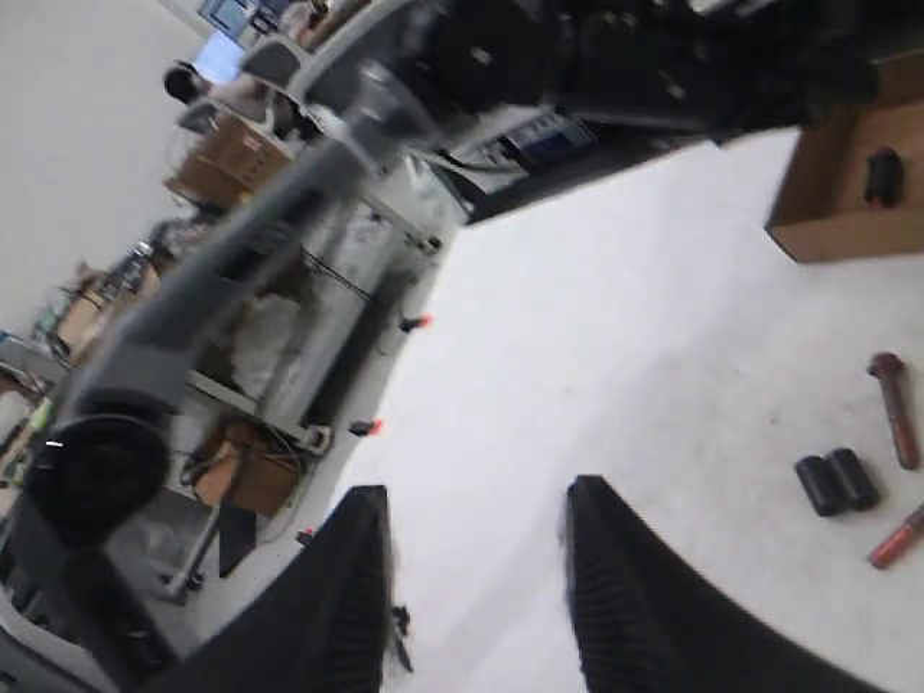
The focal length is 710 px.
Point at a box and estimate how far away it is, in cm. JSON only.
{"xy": [233, 159], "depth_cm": 273.6}
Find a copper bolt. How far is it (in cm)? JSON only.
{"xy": [887, 367], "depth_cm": 44.8}
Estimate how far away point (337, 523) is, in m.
0.10
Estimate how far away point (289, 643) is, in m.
0.07
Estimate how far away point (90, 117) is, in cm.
400.2
